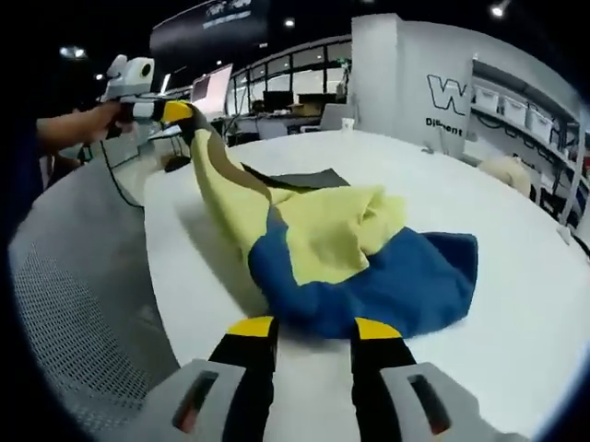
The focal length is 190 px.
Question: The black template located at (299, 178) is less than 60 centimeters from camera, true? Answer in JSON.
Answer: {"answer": true}

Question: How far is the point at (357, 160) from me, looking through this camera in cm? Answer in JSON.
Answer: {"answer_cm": 50.7}

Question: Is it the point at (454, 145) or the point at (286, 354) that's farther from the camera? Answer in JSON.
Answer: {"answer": "point at (454, 145)"}

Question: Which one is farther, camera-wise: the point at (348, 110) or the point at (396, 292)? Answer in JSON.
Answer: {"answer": "point at (348, 110)"}

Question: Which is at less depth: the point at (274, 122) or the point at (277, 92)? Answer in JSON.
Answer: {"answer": "point at (274, 122)"}

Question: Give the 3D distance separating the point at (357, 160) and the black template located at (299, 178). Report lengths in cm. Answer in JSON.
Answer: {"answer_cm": 23.4}

